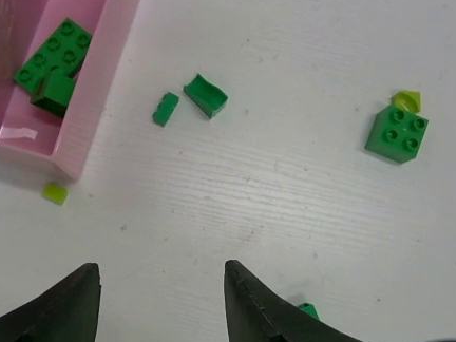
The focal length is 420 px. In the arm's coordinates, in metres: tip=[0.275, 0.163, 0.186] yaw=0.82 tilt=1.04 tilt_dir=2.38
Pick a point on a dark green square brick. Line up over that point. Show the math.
Dark green square brick: at (396, 132)
Going straight down, the gripper lands at: (167, 278)
Gap right in the picture ≈ 0.168 m
Gap up in the picture ≈ 0.102 m
Picture right, in the arm's axes = (cos(yaw), sin(yaw)) = (cos(0.82), sin(0.82)) = (0.682, 0.731)
Picture up, in the arm's axes = (-sin(yaw), cos(yaw)) = (-0.731, 0.682)
Move = gap right · picture right + gap up · picture up = 0.168 · (0.682, 0.731) + 0.102 · (-0.731, 0.682) = (0.040, 0.192) m
Goal = tip + move = (0.275, 0.163) + (0.040, 0.192) = (0.315, 0.355) m
Length of the move = √(0.040² + 0.192²) = 0.196 m
Lined up to begin with (within 0.02 m)? 0.196 ≥ 0.02, so no
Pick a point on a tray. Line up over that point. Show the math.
Tray: at (71, 141)
Going straight down, the gripper lands at: (167, 278)
Gap right in the picture ≈ -0.060 m
Gap up in the picture ≈ 0.086 m
Picture right, in the arm's axes = (cos(yaw), sin(yaw)) = (cos(0.82), sin(0.82)) = (0.682, 0.731)
Picture up, in the arm's axes = (-sin(yaw), cos(yaw)) = (-0.731, 0.682)
Move = gap right · picture right + gap up · picture up = -0.060 · (0.682, 0.731) + 0.086 · (-0.731, 0.682) = (-0.104, 0.015) m
Goal = tip + move = (0.275, 0.163) + (-0.104, 0.015) = (0.171, 0.178) m
Length of the move = √((-0.104)² + 0.015²) = 0.105 m
Lined up to begin with (within 0.02 m)? 0.105 ≥ 0.02, so no
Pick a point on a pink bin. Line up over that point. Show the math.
Pink bin: at (63, 3)
Going straight down, the gripper lands at: (167, 278)
Gap right in the picture ≈ -0.080 m
Gap up in the picture ≈ 0.216 m
Picture right, in the arm's axes = (cos(yaw), sin(yaw)) = (cos(0.82), sin(0.82)) = (0.682, 0.731)
Picture up, in the arm's axes = (-sin(yaw), cos(yaw)) = (-0.731, 0.682)
Move = gap right · picture right + gap up · picture up = -0.080 · (0.682, 0.731) + 0.216 · (-0.731, 0.682) = (-0.212, 0.089) m
Goal = tip + move = (0.275, 0.163) + (-0.212, 0.089) = (0.063, 0.252) m
Length of the move = √((-0.212)² + 0.089²) = 0.230 m
Lined up to begin with (within 0.02 m)? 0.230 ≥ 0.02, so no
